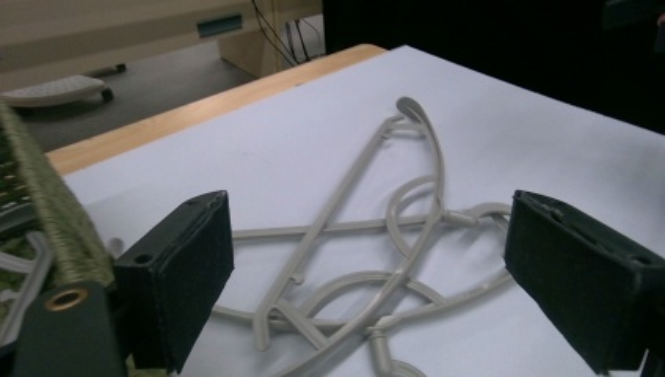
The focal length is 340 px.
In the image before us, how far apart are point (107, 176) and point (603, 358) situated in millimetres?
428

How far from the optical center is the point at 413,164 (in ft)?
1.326

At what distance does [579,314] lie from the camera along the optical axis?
0.237 feet

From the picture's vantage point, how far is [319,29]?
79.49 inches

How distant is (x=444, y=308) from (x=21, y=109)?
2.039 meters

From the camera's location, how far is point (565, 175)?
395 mm

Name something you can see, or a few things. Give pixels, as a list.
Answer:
- hangers (353, 228)

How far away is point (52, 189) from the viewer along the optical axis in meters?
0.216

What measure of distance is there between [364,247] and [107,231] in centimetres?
23.8

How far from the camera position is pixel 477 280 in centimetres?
28.8

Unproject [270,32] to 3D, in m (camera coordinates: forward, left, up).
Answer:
(1.677, 0.309, 0.772)

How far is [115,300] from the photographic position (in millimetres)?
65

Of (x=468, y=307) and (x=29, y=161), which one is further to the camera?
(x=468, y=307)

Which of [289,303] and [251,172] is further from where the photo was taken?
[251,172]

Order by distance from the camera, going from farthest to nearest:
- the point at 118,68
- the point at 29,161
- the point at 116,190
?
the point at 118,68 → the point at 116,190 → the point at 29,161

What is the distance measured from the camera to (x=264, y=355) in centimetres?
23.7

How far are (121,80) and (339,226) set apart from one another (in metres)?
1.956

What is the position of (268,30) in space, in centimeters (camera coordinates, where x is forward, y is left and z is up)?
(167.1, 31.6, 77.7)
